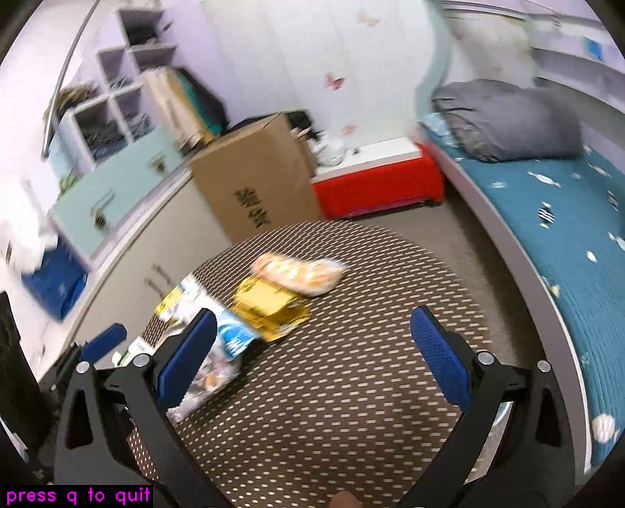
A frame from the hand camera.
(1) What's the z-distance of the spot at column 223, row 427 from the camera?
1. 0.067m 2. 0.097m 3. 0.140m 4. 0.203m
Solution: 4
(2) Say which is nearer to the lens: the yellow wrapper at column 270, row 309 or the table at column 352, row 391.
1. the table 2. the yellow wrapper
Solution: 1
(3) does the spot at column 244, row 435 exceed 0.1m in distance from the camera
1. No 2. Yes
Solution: 2
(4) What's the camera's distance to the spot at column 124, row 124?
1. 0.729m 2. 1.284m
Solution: 1
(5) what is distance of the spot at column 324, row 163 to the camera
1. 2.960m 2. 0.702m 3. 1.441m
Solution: 3
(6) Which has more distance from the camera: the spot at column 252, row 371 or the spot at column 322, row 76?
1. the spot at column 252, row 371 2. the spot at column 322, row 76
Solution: 2
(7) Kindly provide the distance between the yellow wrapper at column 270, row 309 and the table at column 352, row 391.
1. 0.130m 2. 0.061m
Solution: 1
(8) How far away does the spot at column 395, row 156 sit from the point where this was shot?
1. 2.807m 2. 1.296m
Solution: 2
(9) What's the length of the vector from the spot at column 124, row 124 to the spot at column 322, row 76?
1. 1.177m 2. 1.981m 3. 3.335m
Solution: 1
